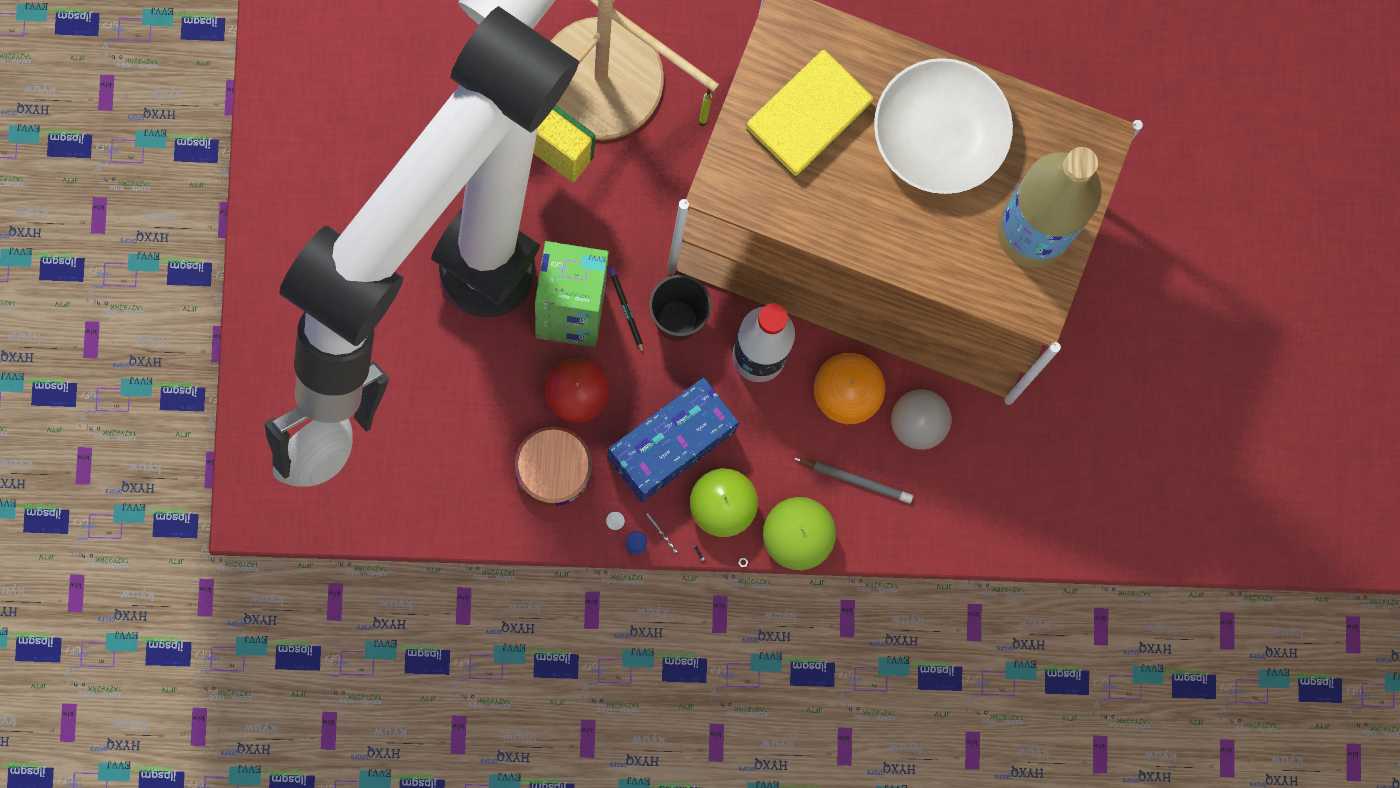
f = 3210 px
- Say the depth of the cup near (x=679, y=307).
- 360 centimeters
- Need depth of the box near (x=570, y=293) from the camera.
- 338 centimeters
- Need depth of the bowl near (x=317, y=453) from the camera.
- 329 centimeters
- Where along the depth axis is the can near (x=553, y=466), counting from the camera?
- 353 centimeters
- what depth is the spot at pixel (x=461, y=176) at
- 299 centimeters
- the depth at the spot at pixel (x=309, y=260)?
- 305 centimeters
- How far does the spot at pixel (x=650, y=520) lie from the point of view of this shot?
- 356 centimeters
